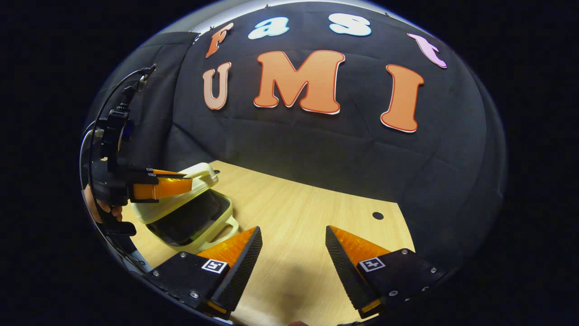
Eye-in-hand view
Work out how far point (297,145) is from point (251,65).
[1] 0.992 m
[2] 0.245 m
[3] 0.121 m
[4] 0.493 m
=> 4
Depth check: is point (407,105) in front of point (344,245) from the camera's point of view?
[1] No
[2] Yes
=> 1
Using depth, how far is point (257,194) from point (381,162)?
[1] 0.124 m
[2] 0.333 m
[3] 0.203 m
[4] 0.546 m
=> 4
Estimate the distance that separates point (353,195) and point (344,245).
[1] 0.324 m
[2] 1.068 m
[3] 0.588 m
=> 3
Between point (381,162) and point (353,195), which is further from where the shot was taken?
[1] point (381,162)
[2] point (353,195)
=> 2
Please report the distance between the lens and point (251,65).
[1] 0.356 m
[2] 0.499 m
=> 2
